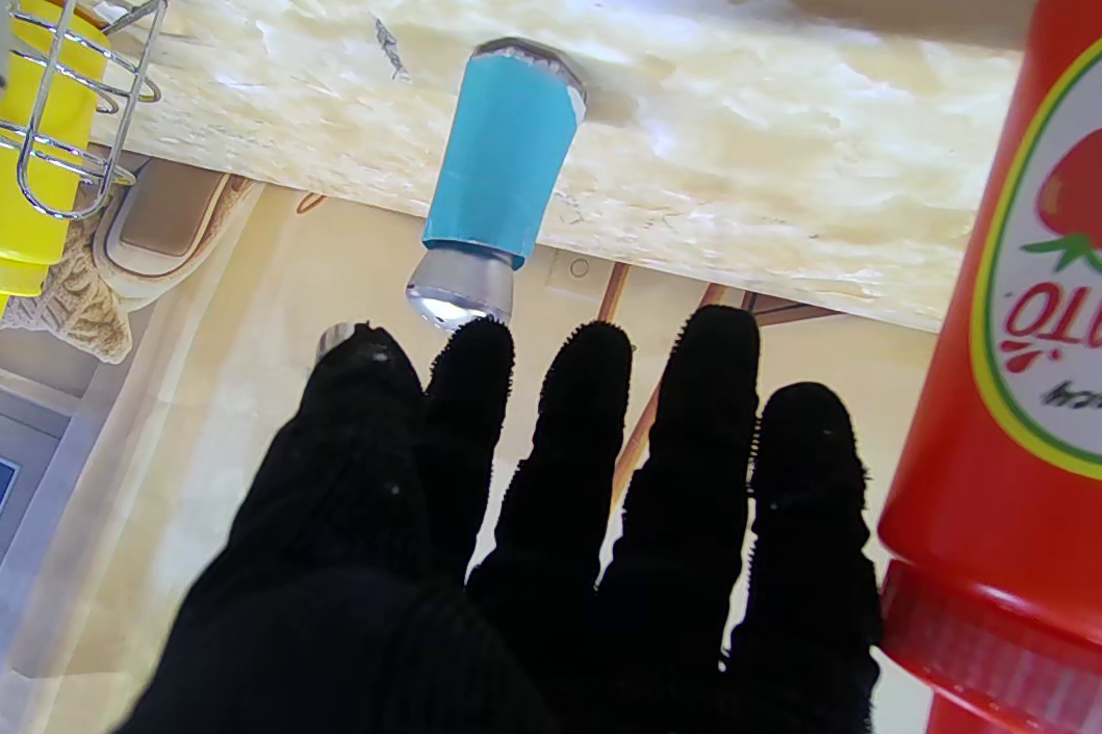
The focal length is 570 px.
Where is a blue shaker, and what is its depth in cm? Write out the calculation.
Position in the image: (497, 165)
Edges: (439, 173), (548, 202)
Apparent size = sqrt((548 - 439)**2 + (202 - 173)**2) = 113 px
Physical size ~ 3.8 cm
Depth = focal length * physical size / apparent size = 570 * 3.8 / 113 = 19.2 cm
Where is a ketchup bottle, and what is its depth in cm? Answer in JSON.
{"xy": [1046, 342], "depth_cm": 9.0}
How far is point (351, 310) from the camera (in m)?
0.478
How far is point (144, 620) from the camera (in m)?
0.471
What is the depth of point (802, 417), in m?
0.115
